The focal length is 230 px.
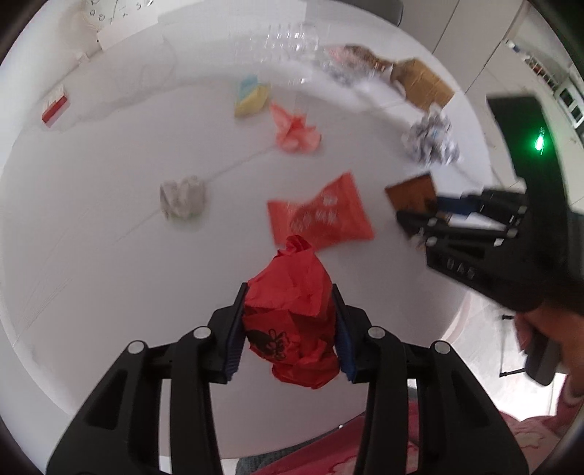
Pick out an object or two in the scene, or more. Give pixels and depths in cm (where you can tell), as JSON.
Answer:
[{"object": "round white table", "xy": [91, 274]}, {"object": "orange-red snack packet", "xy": [321, 214], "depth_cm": 15.5}, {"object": "crumpled red paper ball", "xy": [292, 314], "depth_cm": 8.4}]

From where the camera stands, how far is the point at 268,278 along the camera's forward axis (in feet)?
0.325

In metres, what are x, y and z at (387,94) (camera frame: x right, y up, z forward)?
(0.137, 0.199, 0.241)

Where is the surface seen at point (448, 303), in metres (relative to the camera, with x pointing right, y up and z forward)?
(0.150, -0.059, 0.165)

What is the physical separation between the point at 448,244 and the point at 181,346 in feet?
0.443

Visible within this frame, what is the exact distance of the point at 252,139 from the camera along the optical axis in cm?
20.0

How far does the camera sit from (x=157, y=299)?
6.06 inches

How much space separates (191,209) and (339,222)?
0.118 metres

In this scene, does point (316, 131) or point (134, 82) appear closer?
point (316, 131)

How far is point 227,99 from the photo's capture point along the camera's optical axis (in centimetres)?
21.8

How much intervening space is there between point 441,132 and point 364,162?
8.9 centimetres

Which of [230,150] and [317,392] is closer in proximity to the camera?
[317,392]

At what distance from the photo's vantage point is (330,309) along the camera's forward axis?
0.092 m

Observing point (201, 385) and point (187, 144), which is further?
point (187, 144)

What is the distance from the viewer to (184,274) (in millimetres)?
161

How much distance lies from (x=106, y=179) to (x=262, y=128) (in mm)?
183

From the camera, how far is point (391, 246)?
0.177 metres

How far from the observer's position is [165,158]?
0.626 feet
